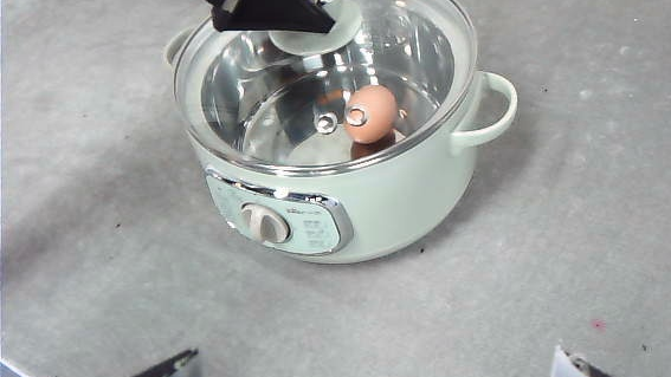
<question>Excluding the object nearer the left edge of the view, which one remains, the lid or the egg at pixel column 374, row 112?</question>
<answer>the egg</answer>
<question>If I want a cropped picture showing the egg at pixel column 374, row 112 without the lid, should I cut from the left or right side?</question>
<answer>left</answer>
